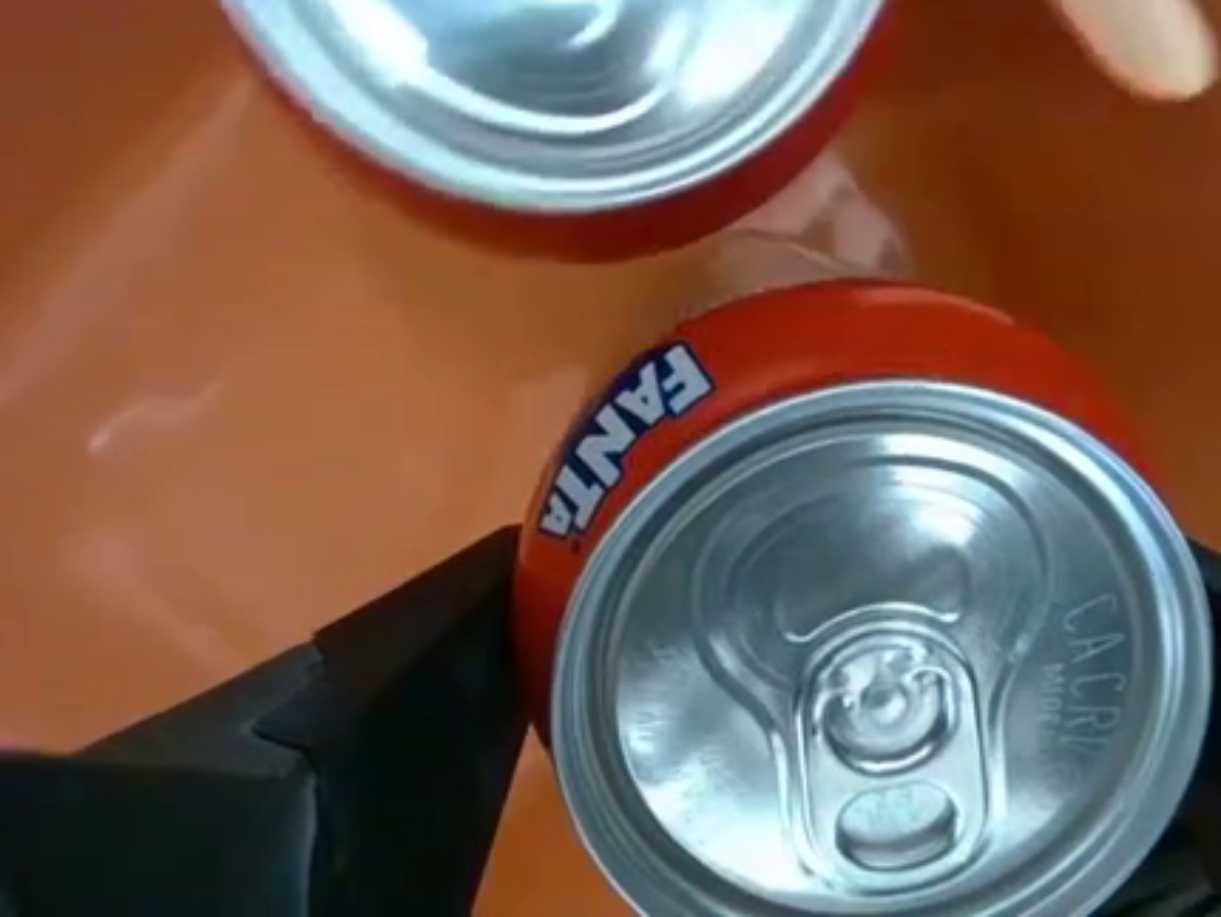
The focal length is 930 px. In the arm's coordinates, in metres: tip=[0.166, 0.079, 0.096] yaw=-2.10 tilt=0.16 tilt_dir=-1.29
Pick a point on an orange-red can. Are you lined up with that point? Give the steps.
Orange-red can: pixel (870, 640)
Going straight down, the gripper lands at: (827, 570)
Error right in the image ≈ -0.003 m
Error up in the image ≈ 0.007 m (as if seen from straight overhead; perspective puts the point's pixel below the landing spot)
Image right, in the arm's axes = (cos(yaw), sin(yaw)) = (cos(-2.10), sin(-2.10)) = (-0.505, -0.863)
Image up, in the arm's axes = (-sin(yaw), cos(yaw)) = (0.863, -0.505)
Move = error right * image right + error up * image up = -0.003 * (-0.505, -0.863) + 0.007 * (0.863, -0.505) = (0.008, -0.001) m
Target = tip + move = (0.166, 0.079) + (0.008, -0.001) = (0.174, 0.078) m
Length of the move = sqrt(0.008^2 + (-0.001)^2) = 0.008 m
Lined up (within 0.02 m)? 0.008 < 0.02, so yes
